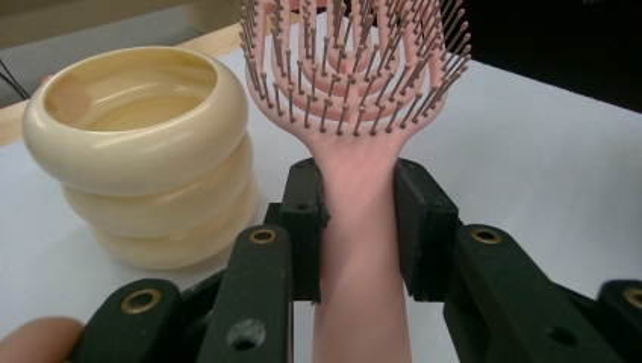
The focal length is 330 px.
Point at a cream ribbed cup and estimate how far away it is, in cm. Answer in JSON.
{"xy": [137, 136], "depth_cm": 13.6}
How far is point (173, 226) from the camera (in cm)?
17.0
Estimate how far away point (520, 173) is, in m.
0.28
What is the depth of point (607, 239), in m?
0.23
